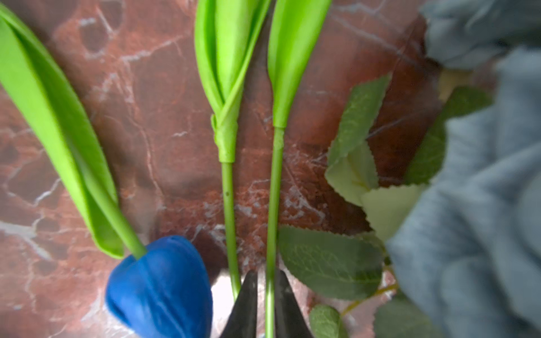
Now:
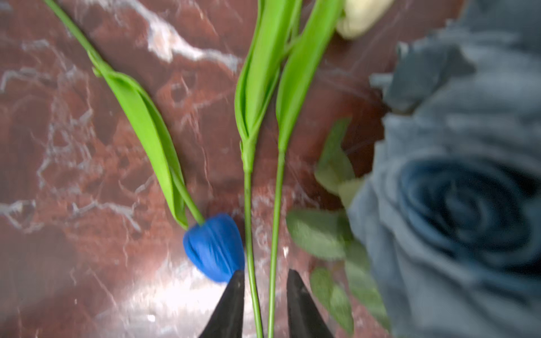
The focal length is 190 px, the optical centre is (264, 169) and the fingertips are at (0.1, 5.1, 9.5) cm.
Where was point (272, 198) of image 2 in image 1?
[257, 207]
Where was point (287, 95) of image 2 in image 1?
[288, 30]
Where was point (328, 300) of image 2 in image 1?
out of view
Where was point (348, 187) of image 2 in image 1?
[384, 198]
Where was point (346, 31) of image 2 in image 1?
out of view
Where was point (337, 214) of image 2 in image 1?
[359, 239]
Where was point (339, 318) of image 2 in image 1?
out of view
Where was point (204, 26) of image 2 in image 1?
out of view
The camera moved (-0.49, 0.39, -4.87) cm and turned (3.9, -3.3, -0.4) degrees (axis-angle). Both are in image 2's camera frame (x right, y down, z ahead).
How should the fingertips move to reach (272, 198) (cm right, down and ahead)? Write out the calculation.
In image 1: (257, 207)
Lens distortion: small
With the camera's turn undone = (257, 207) rotated by (-3.9, 3.3, 0.4) degrees = (268, 221)
Disparity in y = 221 - 198 = 23 px
Pixels from centre = 221 - 169 = 52 px
Depth = (focal length * move down - pixels from centre * move ahead) / disparity = (190 * 0.39 - 52 * (-4.87)) / 23 = (74.1 - (-253.24)) / 23 = 327.34 / 23 = 14.2 cm
Right of the camera ≈ 0.6 cm
Down from the camera ≈ 2.0 cm
From the fingertips = (right, down, depth) - fingertips = (0.6, 2.0, 14.2) - (0.1, 5.1, 9.5) = (0.5, -3.1, 4.7) cm
If I closed now, would that point be between the fingertips? no
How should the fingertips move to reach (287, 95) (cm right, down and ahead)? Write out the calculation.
In image 1: (288, 30)
Lens distortion: small
With the camera's turn undone = (288, 30) rotated by (-3.9, 3.3, 0.4) degrees = (299, 48)
Disparity in y = 48 - 95 = -47 px
Pixels from centre = 48 - 169 = -121 px
Depth = (focal length * move down - pixels from centre * move ahead) / disparity = (190 * 0.39 - (-121) * (-4.87)) / (-47) = (74.1 - 589.27) / (-47) = -515.17 / (-47) = 11.0 cm
Right of the camera ≈ 1.3 cm
Down from the camera ≈ -4.0 cm
From the fingertips = (right, down, depth) - fingertips = (1.3, -4.0, 11.0) - (0.1, 5.1, 9.5) = (1.2, -9.1, 1.5) cm
If I closed now, would that point be between the fingertips? no
